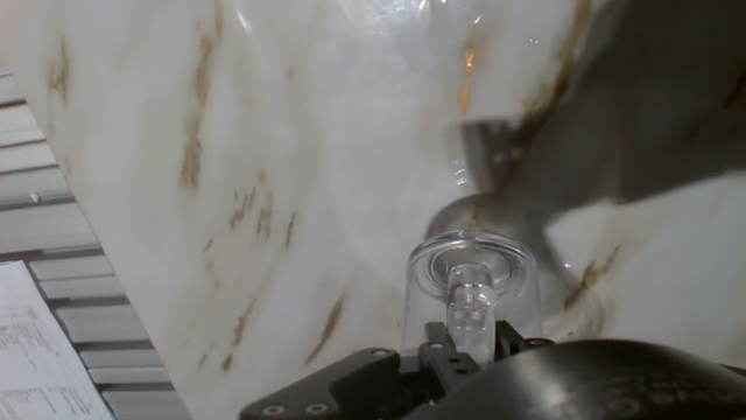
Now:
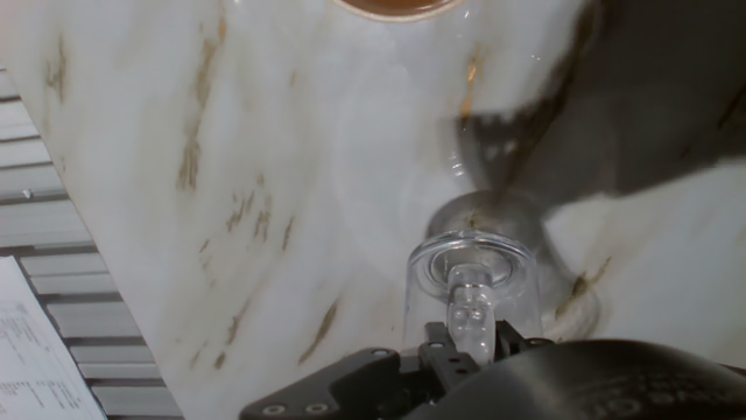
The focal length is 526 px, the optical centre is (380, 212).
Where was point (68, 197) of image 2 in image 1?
[74, 200]
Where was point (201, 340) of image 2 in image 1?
[207, 341]
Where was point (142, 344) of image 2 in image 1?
[150, 348]
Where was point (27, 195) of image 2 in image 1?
[35, 199]
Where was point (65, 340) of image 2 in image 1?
[75, 344]
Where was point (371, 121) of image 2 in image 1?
[369, 114]
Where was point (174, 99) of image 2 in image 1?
[174, 98]
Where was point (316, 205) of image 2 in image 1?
[317, 201]
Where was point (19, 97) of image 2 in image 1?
[24, 101]
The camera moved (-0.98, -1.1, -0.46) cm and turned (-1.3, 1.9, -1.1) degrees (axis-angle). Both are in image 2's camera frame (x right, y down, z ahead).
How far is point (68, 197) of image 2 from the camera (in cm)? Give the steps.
Same point in image 1: (74, 200)
Lens distortion: small
Without the rotation = (74, 200) rotated by (1.3, -1.9, 1.1) degrees = (50, 182)
Shift in x = 50 - 68 = -18 px
Pixels from centre = 50 - 380 = -330 px
Depth = (focal length * move right - pixels from centre * move ahead) / shift = (526 * (-0.98) - (-330) * (-0.46)) / (-18) = (-515.48 - 151.8) / (-18) = -667.28 / (-18) = 37.1 cm
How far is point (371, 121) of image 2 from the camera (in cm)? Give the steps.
Same point in image 1: (369, 114)
Lens distortion: small
Without the rotation = (369, 114) rotated by (1.3, -1.9, 1.1) degrees = (353, 101)
Shift in y = 101 - 121 = -20 px
Pixels from centre = 101 - 212 = -111 px
Depth = (focal length * move down - pixels from centre * move ahead) / shift = (526 * (-1.1) - (-111) * (-0.46)) / (-20) = (-578.6 - 51.06) / (-20) = -629.66 / (-20) = 31.5 cm
